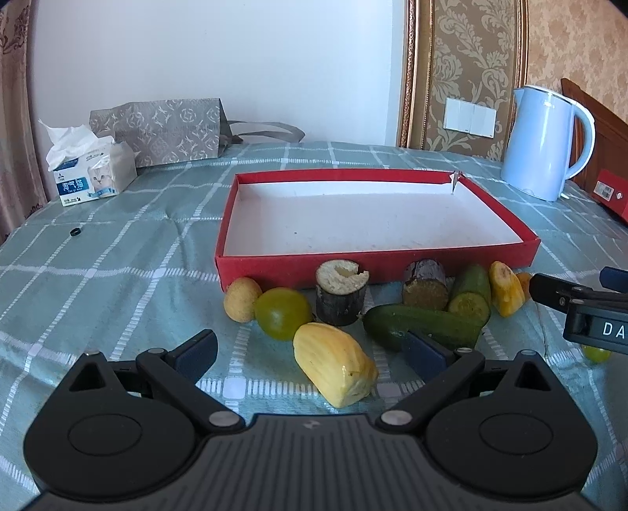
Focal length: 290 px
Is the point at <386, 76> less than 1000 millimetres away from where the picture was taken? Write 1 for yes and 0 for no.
1
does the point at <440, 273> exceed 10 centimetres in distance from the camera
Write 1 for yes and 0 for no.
1
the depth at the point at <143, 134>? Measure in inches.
18.1 inches from the camera.
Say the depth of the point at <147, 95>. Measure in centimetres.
I'd say 67.2 centimetres.
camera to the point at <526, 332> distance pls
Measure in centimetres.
Looks like 19.0 centimetres.
